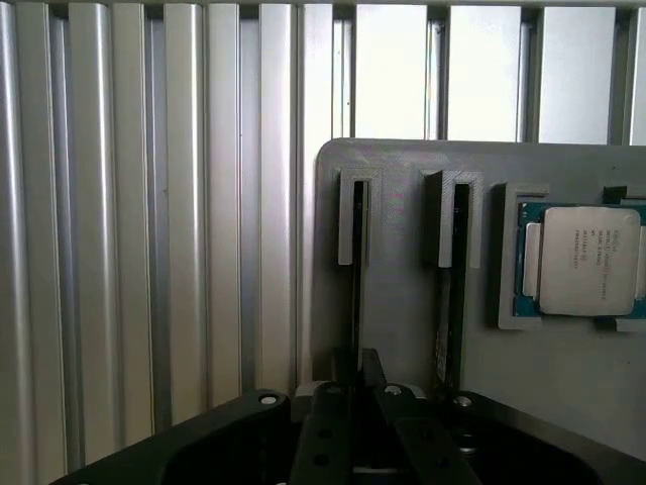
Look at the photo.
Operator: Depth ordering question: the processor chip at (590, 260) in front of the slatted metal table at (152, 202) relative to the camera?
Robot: yes
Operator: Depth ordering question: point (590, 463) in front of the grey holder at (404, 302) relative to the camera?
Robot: yes
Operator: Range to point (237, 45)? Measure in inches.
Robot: 6.6 inches
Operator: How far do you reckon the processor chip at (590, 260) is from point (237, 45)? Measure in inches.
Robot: 6.6 inches
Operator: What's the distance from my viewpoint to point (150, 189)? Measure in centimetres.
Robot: 17.2 centimetres
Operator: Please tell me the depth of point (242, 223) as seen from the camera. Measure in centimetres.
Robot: 17.4 centimetres
